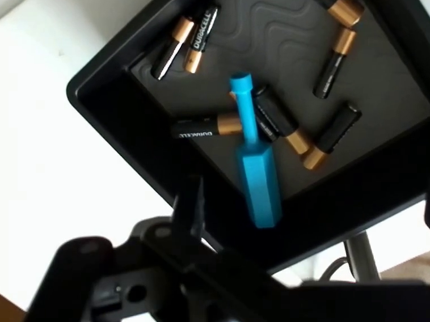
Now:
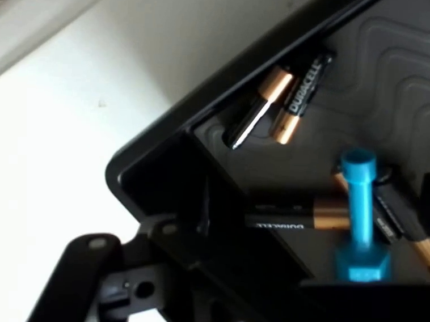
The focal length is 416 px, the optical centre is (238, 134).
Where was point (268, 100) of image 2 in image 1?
[179, 41]
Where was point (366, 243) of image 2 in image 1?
[253, 138]
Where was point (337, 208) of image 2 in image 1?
[233, 118]
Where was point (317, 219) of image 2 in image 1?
[220, 127]
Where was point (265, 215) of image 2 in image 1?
[185, 127]
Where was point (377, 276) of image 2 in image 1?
[262, 160]
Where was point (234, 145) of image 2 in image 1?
[159, 77]
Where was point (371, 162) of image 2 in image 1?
[248, 77]
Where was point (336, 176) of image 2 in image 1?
[230, 94]
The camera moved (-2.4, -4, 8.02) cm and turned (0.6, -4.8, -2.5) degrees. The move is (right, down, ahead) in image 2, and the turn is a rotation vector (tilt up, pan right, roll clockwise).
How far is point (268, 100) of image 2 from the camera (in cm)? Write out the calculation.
Match in image 1: (179, 41)
Lens distortion: small
Corrected for the turn = (179, 41) rotated by (-0.6, 4.8, 2.5) degrees = (218, 45)
Shift in y = 45 - 100 = -55 px
Pixels from centre = 45 - 134 = -89 px
Depth = (focal length * move down - pixels from centre * move ahead) / shift = (416 * (-4) - (-89) * 8.02) / (-55) = (-1664 - (-713.78)) / (-55) = -950.22 / (-55) = 17.3 cm
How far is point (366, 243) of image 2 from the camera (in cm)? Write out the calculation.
Match in image 1: (253, 138)
Lens distortion: small
Corrected for the turn = (253, 138) rotated by (-0.6, 4.8, 2.5) degrees = (288, 144)
Shift in y = 144 - 243 = -99 px
Pixels from centre = 144 - 134 = 10 px
Depth = (focal length * move down - pixels from centre * move ahead) / shift = (416 * (-4) - 10 * 8.02) / (-99) = (-1664 - 80.2) / (-99) = -1744.2 / (-99) = 17.6 cm
